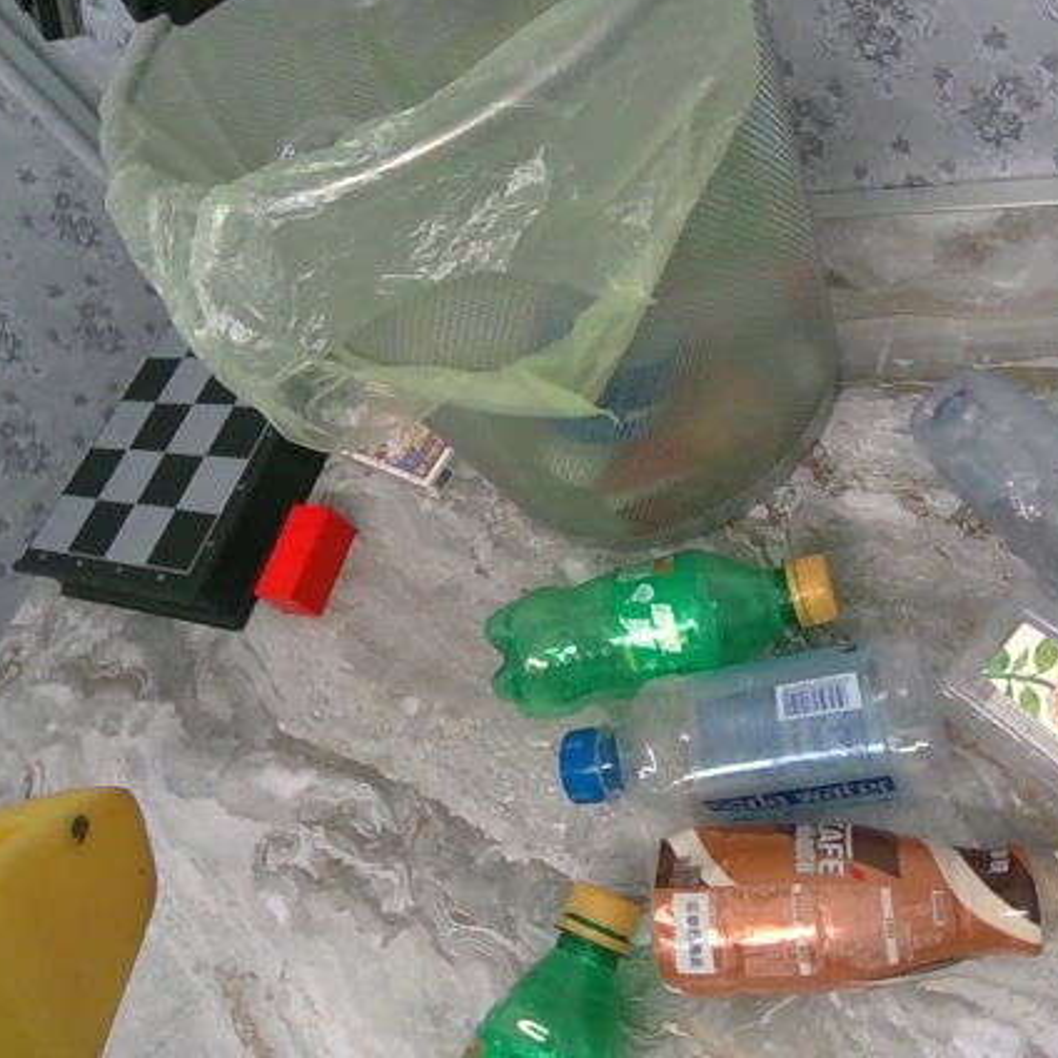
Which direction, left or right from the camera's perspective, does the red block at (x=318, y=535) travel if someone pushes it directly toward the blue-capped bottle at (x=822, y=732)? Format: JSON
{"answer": "right"}
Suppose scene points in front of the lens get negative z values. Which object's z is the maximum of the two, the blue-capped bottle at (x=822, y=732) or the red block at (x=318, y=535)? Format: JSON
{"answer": "the blue-capped bottle"}
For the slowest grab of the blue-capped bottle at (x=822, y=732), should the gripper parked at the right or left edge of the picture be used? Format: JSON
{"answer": "left"}
